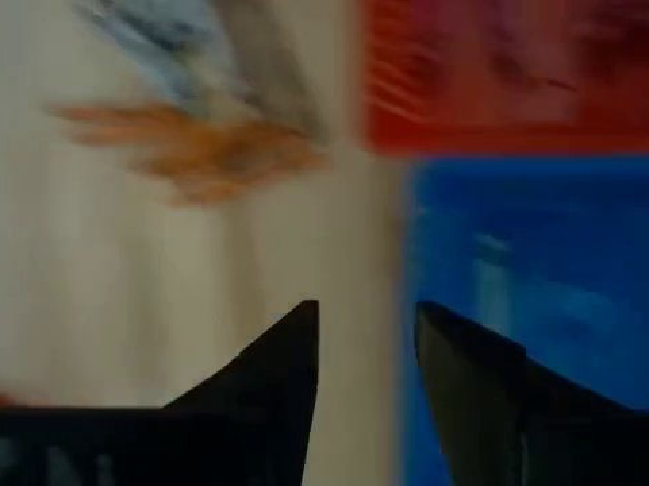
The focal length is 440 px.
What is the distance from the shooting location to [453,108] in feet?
0.63

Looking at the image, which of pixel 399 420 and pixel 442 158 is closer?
pixel 442 158

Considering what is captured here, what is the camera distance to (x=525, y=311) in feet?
0.62

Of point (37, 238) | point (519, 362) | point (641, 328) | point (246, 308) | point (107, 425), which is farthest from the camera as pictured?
point (37, 238)

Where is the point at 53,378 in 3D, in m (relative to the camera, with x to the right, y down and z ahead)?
(-0.181, 0.091, 0.293)

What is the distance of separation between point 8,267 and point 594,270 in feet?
1.14

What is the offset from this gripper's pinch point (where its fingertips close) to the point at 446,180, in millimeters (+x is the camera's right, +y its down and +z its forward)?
(43, -48, 87)

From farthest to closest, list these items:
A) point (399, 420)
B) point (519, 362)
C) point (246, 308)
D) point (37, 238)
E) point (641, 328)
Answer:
point (37, 238)
point (246, 308)
point (399, 420)
point (641, 328)
point (519, 362)

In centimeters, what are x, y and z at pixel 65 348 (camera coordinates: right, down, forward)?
(-16.9, 6.9, 28.7)

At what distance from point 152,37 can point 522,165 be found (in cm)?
20.1

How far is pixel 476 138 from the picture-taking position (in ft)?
0.62

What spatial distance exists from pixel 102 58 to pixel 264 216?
13.9cm

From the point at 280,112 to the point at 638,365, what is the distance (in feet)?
0.64

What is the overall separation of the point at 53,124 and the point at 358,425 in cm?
25.5

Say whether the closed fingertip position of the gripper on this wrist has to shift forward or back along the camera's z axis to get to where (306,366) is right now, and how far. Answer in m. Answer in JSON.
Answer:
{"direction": "back", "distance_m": 0.028}

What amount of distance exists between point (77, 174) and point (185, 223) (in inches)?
3.31

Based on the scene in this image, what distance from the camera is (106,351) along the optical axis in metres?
0.28

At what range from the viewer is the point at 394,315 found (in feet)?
0.69

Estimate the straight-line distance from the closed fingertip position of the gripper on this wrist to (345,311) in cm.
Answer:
11.0

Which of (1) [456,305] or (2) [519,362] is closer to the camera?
(2) [519,362]

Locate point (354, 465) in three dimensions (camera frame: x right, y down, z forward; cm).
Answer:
(1.6, 11.5, 22.3)

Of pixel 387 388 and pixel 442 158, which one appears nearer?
pixel 442 158

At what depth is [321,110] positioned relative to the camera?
0.702 ft

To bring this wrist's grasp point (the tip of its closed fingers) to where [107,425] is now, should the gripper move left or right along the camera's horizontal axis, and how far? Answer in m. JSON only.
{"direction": "left", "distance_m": 0.030}

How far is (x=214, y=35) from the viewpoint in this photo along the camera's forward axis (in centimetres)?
22.4

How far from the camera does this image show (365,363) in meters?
0.22

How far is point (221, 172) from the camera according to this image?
0.23m
